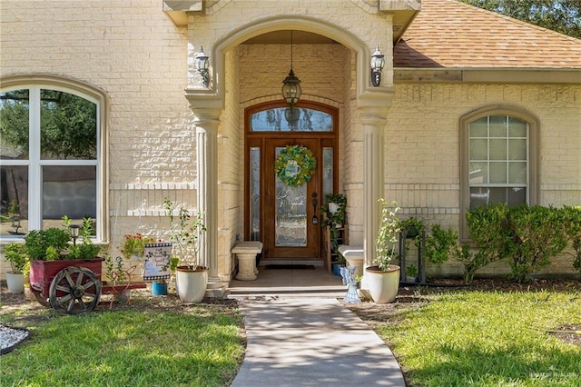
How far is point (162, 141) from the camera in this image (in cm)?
817

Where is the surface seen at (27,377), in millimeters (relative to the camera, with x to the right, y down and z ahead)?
(-2124, 1486, 4184)

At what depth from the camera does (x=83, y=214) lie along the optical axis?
8.34m

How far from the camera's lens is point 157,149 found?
8.16 meters

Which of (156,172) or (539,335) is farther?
(156,172)

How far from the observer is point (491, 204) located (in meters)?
8.55

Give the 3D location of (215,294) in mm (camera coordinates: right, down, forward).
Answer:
(-1040, 1406, 7188)

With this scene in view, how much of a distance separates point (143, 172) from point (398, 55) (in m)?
4.72

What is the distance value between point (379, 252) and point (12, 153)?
5.96 m

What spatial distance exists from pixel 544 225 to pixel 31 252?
7.37 metres

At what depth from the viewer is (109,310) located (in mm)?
6559

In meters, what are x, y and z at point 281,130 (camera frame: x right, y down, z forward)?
(-0.17, -1.24, 10.16)

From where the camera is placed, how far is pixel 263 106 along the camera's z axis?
32.8 feet

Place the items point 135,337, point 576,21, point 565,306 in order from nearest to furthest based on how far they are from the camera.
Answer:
point 135,337 → point 565,306 → point 576,21

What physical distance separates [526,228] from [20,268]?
7680 mm

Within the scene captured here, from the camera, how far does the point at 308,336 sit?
17.9 ft

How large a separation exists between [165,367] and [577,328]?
438 cm

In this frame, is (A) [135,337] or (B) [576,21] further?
(B) [576,21]

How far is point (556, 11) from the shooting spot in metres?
20.0

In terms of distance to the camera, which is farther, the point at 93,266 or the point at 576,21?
the point at 576,21

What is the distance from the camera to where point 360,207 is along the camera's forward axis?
28.4ft

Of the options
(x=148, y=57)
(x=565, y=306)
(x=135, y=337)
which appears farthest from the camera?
(x=148, y=57)

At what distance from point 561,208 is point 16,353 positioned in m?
8.15
